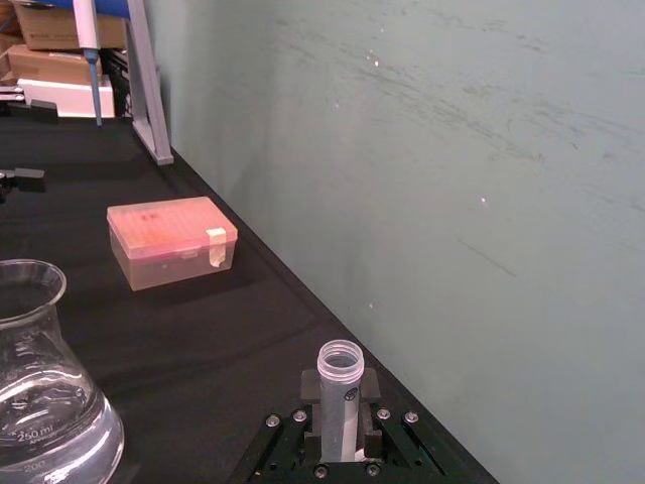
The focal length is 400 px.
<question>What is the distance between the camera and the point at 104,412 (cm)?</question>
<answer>about 24.8 cm</answer>
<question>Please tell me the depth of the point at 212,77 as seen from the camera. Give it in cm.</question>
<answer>about 128.1 cm</answer>
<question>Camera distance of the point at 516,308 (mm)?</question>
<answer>about 649 mm</answer>
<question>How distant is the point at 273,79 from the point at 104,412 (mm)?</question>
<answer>about 943 mm</answer>
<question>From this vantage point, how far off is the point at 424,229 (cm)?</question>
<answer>about 76.2 cm</answer>
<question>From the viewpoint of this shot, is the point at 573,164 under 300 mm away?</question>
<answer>nope</answer>
